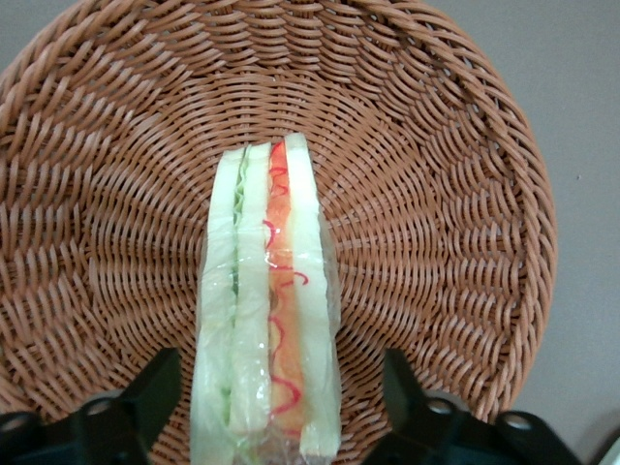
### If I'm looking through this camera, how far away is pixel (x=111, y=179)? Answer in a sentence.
That's 218 mm.

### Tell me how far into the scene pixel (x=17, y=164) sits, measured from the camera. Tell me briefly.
Looks like 184 mm.

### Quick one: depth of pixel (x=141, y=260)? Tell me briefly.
Depth: 224 mm.

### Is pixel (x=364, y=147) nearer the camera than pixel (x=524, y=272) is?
No.

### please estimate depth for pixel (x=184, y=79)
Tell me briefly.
Somewhere near 210 mm.

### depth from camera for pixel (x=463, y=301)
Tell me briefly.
217 mm.

